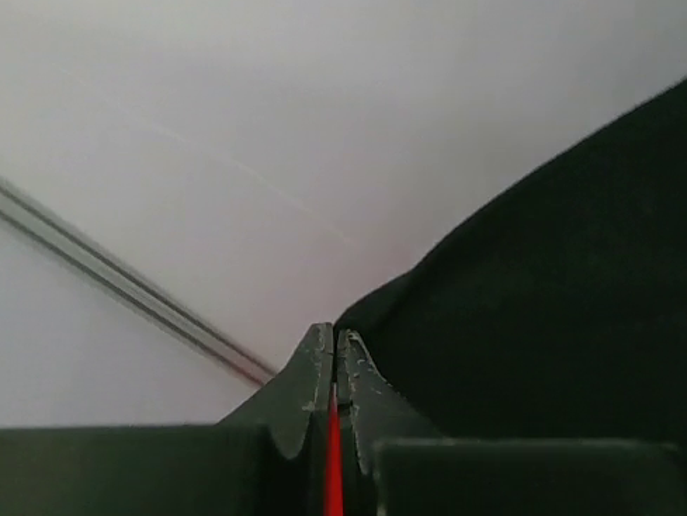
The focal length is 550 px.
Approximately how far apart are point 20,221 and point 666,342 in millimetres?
584

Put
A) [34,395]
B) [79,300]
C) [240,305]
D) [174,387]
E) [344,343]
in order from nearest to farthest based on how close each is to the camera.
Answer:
[344,343] < [34,395] < [79,300] < [174,387] < [240,305]

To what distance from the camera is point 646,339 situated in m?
0.265

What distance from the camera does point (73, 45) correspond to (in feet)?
1.671

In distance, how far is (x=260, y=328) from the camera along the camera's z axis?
0.734m

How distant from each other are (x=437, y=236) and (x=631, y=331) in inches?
16.28

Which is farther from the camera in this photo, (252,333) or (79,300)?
(252,333)

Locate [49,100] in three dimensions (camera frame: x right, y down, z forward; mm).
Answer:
(-286, -153, 534)

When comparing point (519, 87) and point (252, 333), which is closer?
point (519, 87)

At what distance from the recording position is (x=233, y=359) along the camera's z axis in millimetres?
730

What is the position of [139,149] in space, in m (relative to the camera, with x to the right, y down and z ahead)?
(-0.212, -0.112, 0.571)

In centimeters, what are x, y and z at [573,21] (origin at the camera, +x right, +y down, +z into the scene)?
(22.5, -23.0, 53.5)

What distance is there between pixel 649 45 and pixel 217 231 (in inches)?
19.71

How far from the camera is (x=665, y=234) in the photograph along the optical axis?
0.262 metres

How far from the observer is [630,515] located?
31 millimetres

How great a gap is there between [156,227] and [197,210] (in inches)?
2.08

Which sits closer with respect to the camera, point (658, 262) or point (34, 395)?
point (658, 262)

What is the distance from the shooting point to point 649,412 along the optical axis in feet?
0.842

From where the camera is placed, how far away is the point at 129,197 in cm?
60.0

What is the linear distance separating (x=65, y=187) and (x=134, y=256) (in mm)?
107

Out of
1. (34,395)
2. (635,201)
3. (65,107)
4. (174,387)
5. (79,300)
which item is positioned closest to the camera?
(635,201)

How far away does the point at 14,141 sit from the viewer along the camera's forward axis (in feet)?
1.808

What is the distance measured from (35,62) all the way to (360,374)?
0.541 metres
